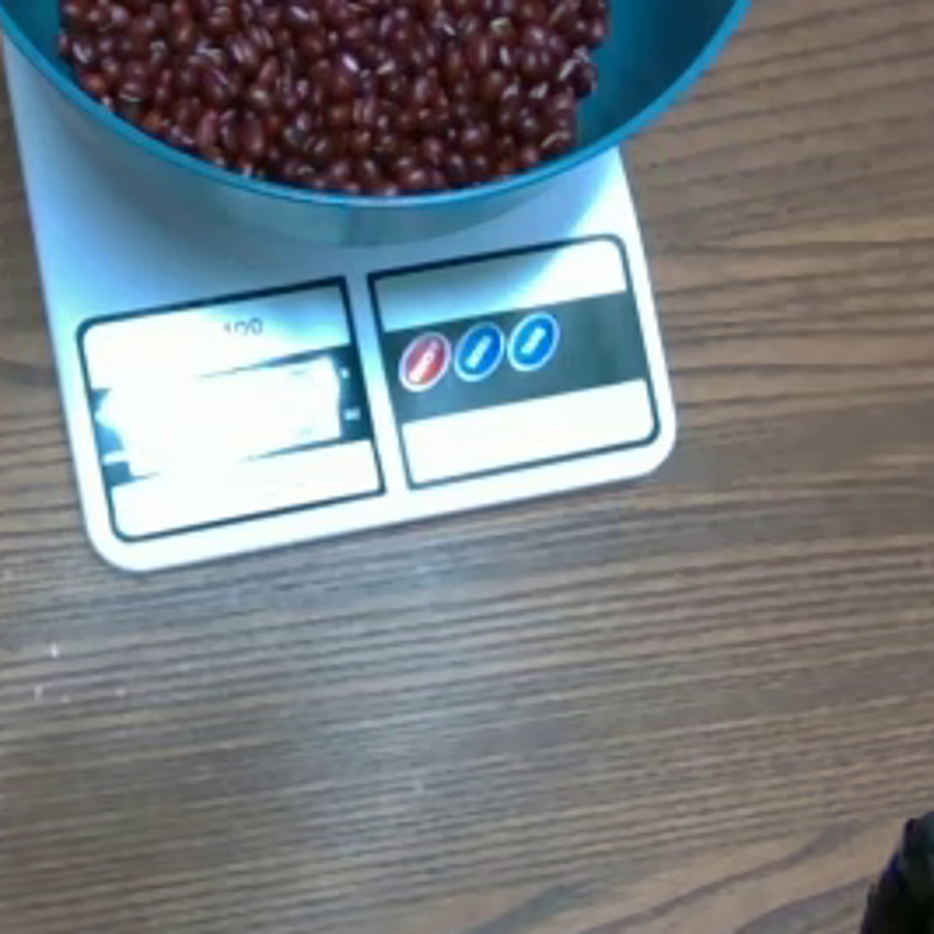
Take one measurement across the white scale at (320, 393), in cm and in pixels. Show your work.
Real span ≈ 15.2 cm
Edge pixels: (50, 312), (636, 209)
Span in the image = √((636 - 50)² + (312 - 209)²) = 595 px
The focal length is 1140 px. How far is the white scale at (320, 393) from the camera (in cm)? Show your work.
Distance from the camera = focal length · real span / span in the image = 1140 · 15.2 / 595 = 29.1 cm
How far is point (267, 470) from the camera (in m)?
0.283
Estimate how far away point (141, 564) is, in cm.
27.8
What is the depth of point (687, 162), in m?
0.325
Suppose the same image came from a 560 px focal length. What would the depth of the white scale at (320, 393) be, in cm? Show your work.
Distance from the camera = focal length · real span / span in the image = 560 · 15.2 / 595 = 14.3 cm
